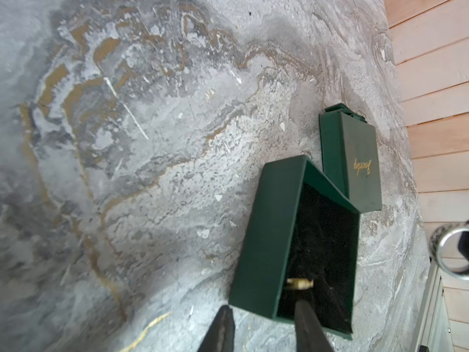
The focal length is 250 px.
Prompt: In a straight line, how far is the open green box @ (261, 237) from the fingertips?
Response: That's about 4.6 cm.

